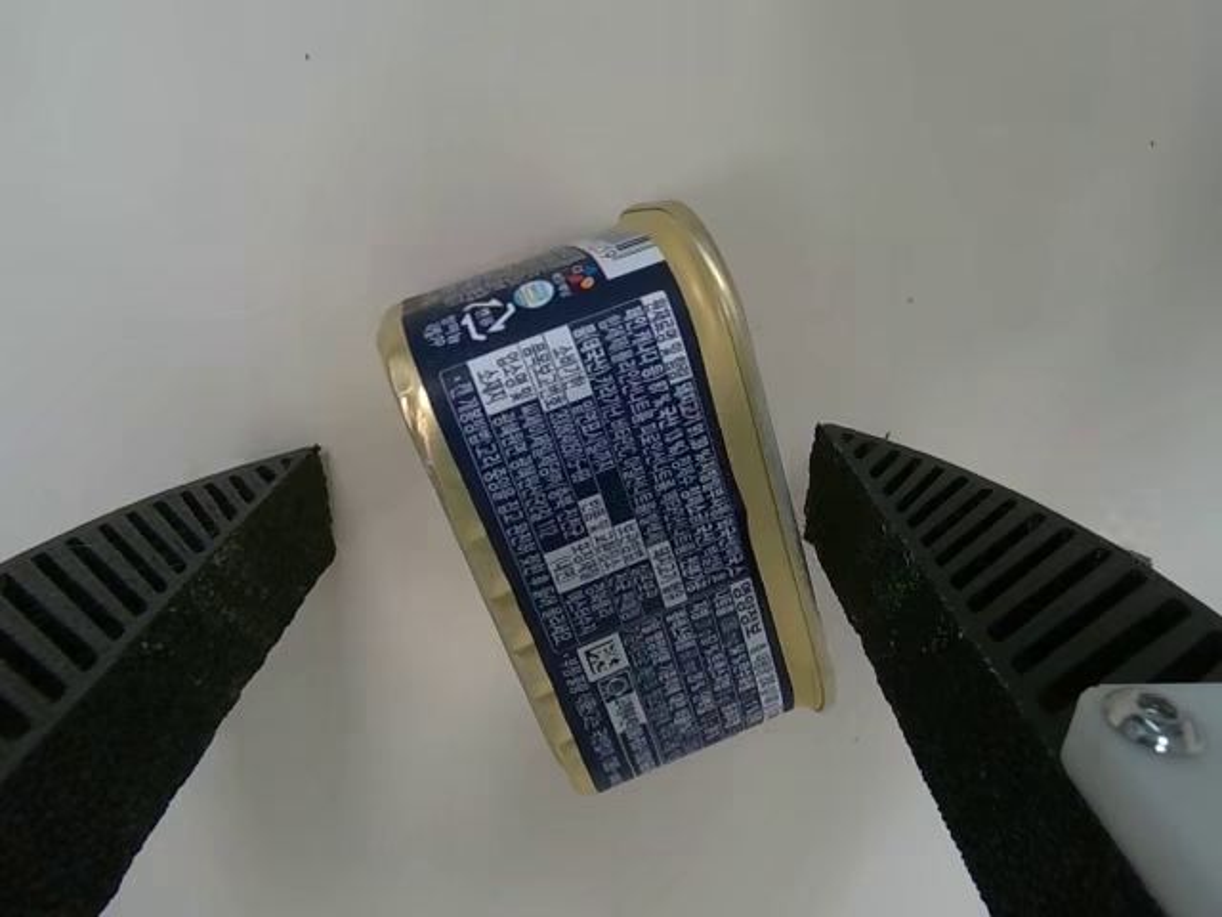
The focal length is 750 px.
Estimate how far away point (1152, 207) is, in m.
0.20
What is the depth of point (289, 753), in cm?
17.3
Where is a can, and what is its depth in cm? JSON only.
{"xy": [579, 390], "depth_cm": 11.0}
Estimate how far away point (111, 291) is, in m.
0.14
